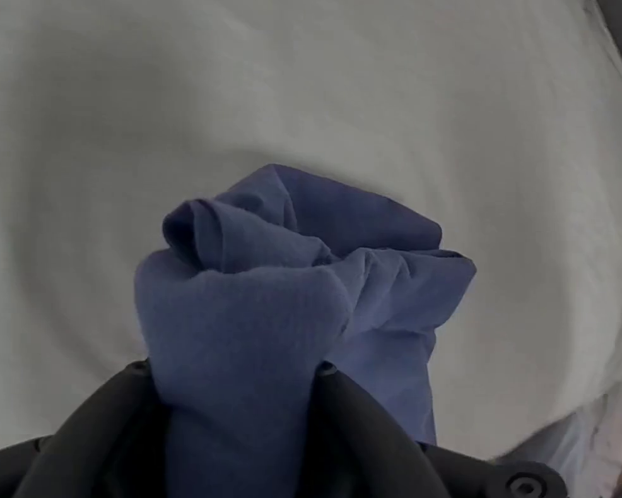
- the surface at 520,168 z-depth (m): 0.337
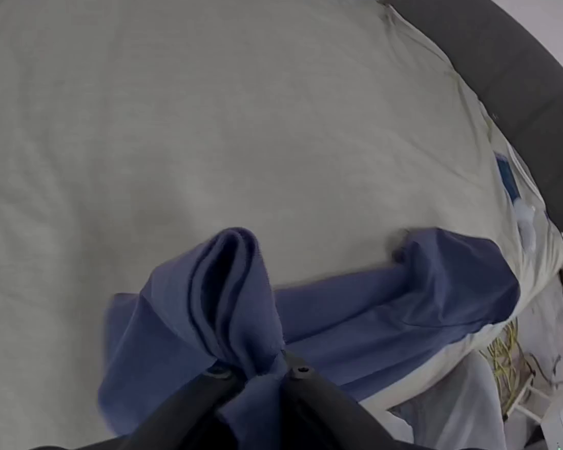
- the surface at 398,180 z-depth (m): 0.412
